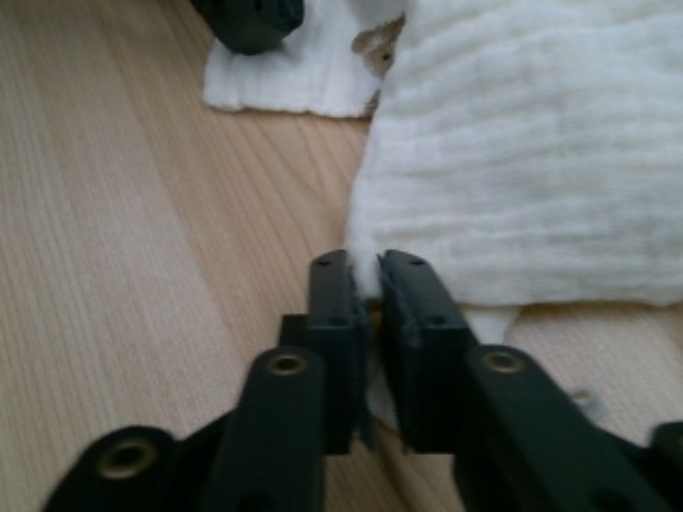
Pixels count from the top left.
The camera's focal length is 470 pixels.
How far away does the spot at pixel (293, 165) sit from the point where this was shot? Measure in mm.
133 millimetres.
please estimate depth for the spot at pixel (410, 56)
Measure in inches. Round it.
4 inches.
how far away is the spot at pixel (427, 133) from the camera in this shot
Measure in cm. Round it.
10 centimetres.
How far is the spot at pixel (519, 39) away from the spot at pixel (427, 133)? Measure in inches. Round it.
1 inch.
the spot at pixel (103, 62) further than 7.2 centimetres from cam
Yes.
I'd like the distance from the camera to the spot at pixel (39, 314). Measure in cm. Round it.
12 centimetres.
